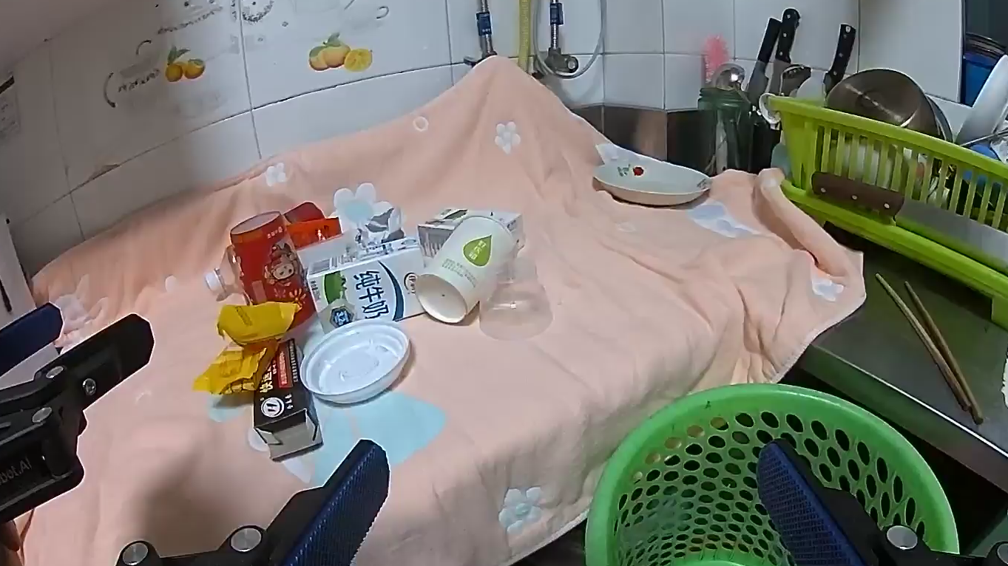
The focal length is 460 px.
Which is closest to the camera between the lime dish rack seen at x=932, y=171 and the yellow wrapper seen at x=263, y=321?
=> the yellow wrapper
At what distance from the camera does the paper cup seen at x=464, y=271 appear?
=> 14.4 in
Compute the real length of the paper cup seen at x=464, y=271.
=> 4.0 in
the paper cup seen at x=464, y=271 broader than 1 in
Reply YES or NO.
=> YES
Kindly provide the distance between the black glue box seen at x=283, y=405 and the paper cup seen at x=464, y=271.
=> 7.1 in
